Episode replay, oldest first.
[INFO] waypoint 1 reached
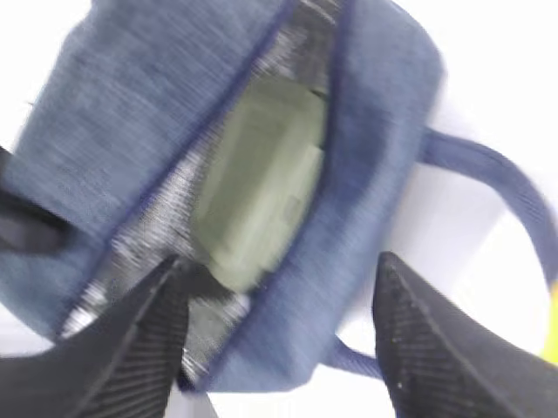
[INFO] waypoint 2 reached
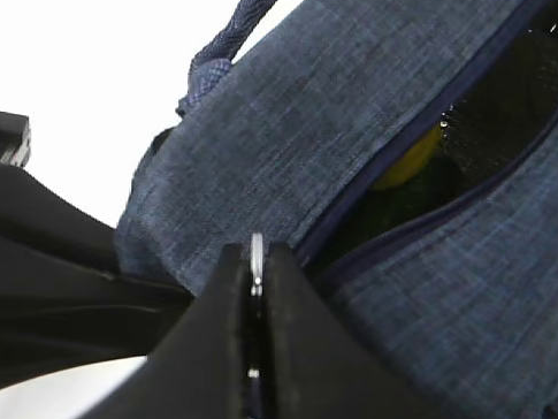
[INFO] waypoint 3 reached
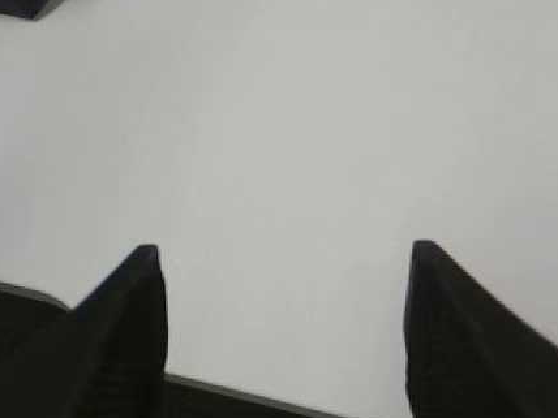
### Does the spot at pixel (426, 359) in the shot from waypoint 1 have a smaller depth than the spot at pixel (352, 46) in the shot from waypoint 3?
Yep.

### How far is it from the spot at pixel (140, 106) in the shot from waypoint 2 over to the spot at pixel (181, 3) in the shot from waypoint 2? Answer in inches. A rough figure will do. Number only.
5

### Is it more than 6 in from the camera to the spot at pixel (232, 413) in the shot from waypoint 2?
Nope.

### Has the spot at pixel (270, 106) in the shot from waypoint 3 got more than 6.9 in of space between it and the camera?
Yep.

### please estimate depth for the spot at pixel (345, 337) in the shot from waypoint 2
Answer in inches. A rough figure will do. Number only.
3

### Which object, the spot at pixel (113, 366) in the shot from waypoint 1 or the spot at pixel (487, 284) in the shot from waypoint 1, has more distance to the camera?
spot at pixel (487, 284) in the shot from waypoint 1

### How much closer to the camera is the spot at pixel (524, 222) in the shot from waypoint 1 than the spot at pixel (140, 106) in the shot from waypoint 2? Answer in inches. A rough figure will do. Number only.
11

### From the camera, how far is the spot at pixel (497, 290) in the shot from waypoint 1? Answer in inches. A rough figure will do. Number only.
8

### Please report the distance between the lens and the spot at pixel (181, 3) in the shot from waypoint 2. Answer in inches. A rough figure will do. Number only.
20

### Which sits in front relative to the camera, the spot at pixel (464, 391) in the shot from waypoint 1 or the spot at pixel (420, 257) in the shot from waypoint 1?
spot at pixel (464, 391) in the shot from waypoint 1

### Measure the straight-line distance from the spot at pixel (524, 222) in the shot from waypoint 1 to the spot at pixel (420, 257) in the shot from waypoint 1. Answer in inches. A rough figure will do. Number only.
2

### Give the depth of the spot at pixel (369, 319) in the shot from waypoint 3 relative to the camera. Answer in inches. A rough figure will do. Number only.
14

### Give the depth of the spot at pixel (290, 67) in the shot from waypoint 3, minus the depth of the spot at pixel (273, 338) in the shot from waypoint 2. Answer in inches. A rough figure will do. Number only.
14

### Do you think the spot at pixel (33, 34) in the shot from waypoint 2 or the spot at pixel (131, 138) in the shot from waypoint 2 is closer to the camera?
spot at pixel (131, 138) in the shot from waypoint 2

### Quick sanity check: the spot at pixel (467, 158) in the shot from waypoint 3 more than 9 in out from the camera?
Yep.

